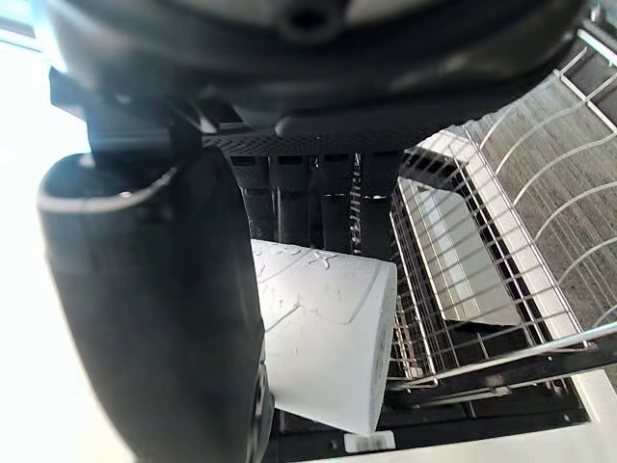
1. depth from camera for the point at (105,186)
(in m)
Approximately 0.041 meters.
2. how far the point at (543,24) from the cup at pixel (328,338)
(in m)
About 0.087 meters.
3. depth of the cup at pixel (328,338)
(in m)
Around 0.093 meters.
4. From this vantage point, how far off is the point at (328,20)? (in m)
Its depth is about 0.042 meters.
